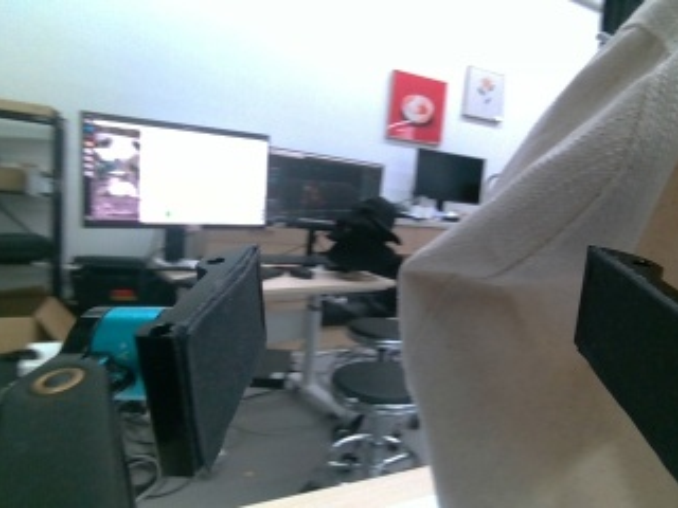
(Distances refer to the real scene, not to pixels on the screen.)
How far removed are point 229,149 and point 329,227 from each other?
1.803 ft

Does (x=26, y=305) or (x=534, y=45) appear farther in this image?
(x=534, y=45)

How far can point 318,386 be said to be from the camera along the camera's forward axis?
2.218 m

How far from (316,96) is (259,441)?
230.4 centimetres

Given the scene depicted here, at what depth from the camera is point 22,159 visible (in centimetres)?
269.5

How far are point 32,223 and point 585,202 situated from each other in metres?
3.202

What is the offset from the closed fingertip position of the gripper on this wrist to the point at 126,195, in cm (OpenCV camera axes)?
(-72.0, -20.1, 147.2)

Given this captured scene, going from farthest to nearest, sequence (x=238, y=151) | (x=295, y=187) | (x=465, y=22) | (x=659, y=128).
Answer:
(x=465, y=22) > (x=295, y=187) > (x=238, y=151) > (x=659, y=128)

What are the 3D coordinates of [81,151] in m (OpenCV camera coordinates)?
(-0.800, -0.322, 1.502)

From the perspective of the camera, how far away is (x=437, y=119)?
3644 millimetres

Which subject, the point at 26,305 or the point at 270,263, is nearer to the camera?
the point at 270,263

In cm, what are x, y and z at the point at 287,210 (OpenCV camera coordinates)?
(-21.5, -18.5, 198.4)

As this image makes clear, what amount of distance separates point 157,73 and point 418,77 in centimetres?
185.5

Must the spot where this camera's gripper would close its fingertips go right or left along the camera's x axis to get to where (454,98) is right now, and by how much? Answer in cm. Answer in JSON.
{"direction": "right", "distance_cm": 92.1}

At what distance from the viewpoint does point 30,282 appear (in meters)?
2.560

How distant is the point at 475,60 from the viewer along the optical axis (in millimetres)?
3674

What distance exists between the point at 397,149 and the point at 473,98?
2.762ft

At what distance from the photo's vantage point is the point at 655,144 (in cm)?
13.0

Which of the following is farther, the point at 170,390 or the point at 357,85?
the point at 357,85

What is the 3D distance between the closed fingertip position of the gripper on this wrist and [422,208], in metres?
3.368

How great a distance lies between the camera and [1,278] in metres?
2.543

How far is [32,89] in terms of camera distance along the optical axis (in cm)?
259.1

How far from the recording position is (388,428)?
1438mm

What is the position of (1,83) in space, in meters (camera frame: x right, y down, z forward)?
(-1.752, -0.890, 2.537)

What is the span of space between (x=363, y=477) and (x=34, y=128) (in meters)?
2.578

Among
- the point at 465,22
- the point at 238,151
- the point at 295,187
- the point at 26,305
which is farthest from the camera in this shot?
the point at 465,22

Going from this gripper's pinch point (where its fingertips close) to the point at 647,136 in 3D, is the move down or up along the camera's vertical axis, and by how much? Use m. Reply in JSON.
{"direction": "up", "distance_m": 0.043}
